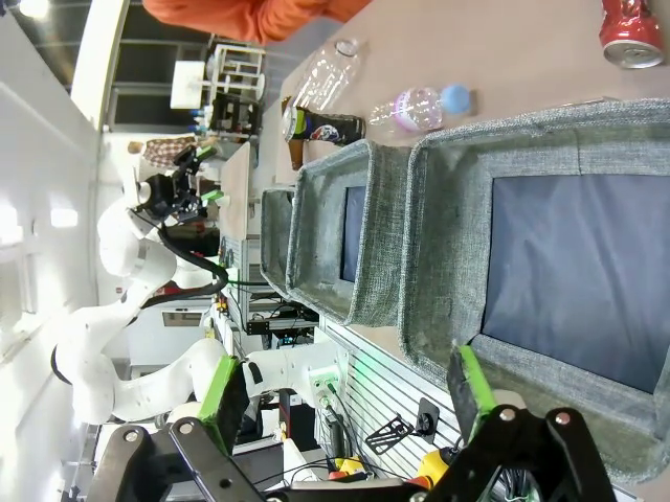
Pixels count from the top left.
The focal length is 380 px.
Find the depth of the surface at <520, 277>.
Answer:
Around 32.9cm.
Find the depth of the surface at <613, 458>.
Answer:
Around 17.5cm.
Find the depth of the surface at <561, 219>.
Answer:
Around 28.5cm.
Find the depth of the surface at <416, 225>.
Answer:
Around 36.4cm.
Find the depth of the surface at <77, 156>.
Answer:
Around 389.8cm.
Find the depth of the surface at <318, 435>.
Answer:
Around 118.2cm.
